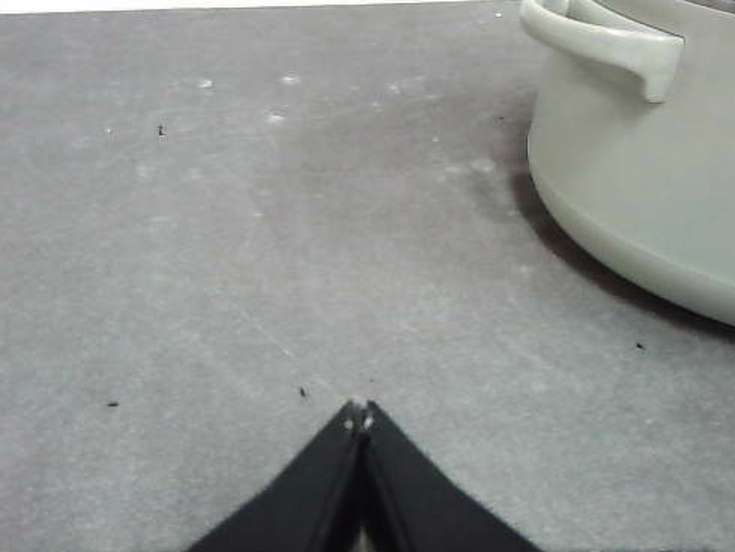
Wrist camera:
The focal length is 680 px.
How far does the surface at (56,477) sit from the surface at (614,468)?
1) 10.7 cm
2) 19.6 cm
2) 19.6 cm
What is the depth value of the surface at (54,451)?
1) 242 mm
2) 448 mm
1) 242 mm
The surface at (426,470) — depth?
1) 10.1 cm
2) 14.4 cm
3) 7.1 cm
1) 10.1 cm
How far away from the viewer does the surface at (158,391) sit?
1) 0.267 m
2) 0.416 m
1) 0.267 m
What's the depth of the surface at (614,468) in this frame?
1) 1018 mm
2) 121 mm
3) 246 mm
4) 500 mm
3) 246 mm
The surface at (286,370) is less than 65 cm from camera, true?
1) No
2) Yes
2) Yes
